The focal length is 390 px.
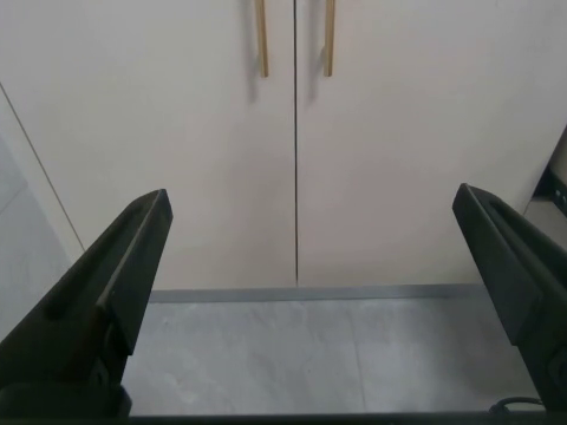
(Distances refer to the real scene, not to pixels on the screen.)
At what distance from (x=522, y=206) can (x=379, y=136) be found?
0.931ft

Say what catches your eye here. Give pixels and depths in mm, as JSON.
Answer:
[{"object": "closed cabinet doors", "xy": [302, 130], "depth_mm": 531}]

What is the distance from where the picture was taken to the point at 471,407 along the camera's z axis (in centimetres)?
68.0

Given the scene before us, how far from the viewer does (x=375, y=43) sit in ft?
1.494

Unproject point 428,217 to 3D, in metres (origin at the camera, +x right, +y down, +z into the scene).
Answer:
(0.241, 0.009, 0.632)

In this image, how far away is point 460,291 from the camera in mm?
829

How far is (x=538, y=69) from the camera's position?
47.2 centimetres

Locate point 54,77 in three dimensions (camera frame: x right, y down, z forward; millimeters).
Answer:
(-290, -171, 478)

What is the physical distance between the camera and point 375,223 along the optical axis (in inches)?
25.24

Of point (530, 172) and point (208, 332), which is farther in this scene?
point (208, 332)

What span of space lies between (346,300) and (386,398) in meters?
0.211

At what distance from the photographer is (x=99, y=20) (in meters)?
0.438

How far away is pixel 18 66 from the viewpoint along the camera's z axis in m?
0.470

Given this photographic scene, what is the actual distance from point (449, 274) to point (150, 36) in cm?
63.7

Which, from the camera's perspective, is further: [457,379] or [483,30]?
[457,379]

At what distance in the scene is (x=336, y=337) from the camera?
778mm

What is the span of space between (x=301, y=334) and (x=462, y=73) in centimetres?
56.1

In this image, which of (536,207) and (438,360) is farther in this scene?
(438,360)
